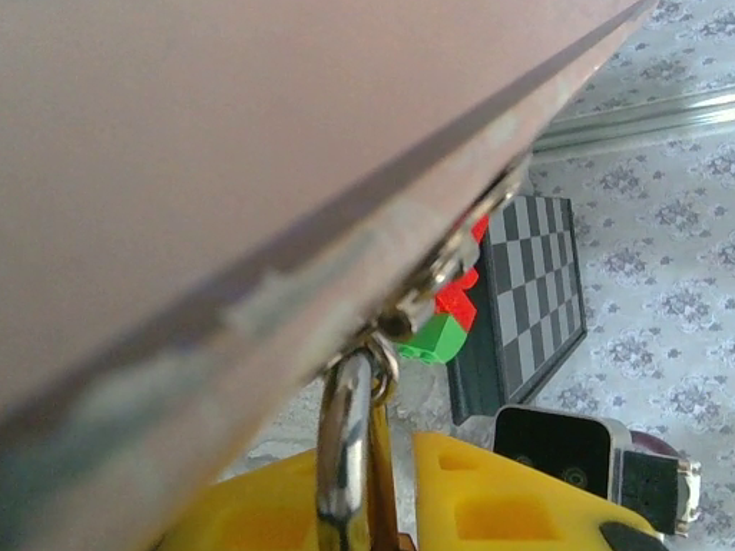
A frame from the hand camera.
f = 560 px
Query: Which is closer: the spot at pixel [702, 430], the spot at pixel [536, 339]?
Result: the spot at pixel [536, 339]
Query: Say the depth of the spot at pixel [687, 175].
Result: about 712 millimeters
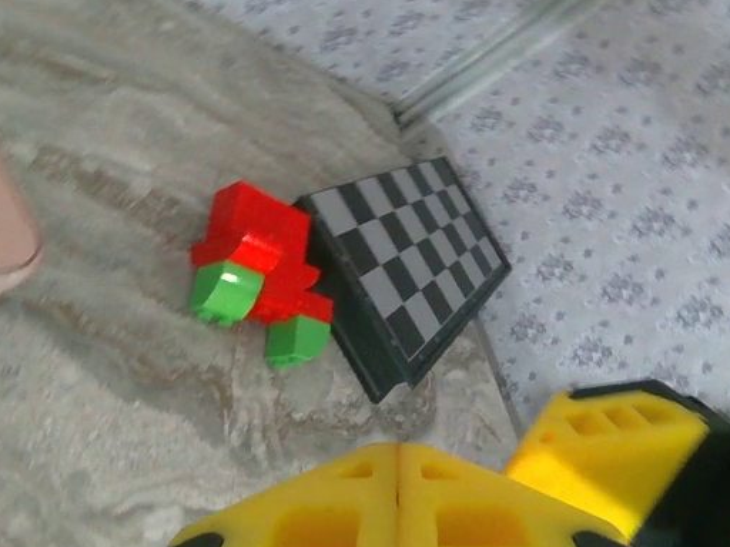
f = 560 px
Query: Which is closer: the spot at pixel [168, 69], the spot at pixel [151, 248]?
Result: the spot at pixel [151, 248]
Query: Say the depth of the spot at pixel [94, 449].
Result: about 289 millimeters
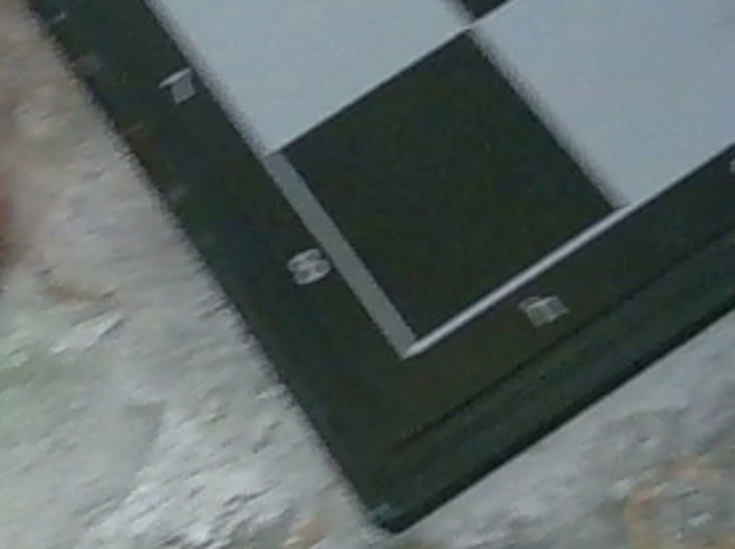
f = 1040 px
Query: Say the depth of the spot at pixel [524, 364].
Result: about 159 millimeters
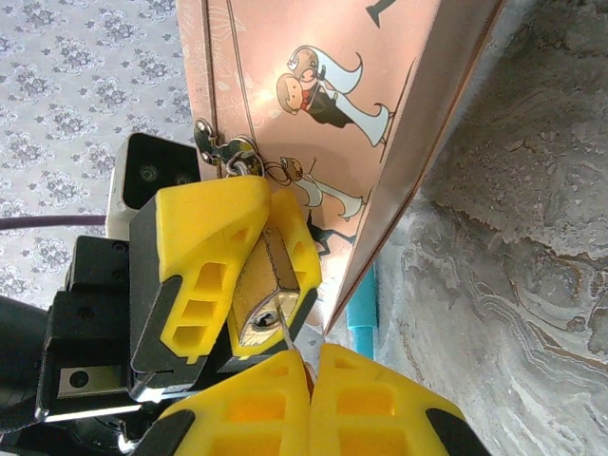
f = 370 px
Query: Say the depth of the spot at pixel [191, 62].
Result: about 127 millimeters
